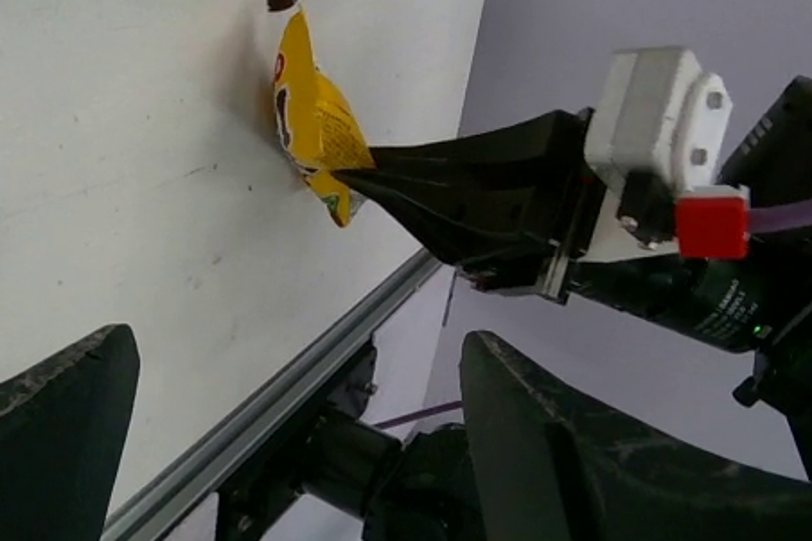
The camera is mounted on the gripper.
Q1. In gripper-forward terms, how far away is the yellow packet from the tips in millimetres? Return JSON.
A1. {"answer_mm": 156}

Q2. How far left or right of the fingertips is the yellow packet in millimetres? Return JSON. Positive means right.
A2. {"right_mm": 4}

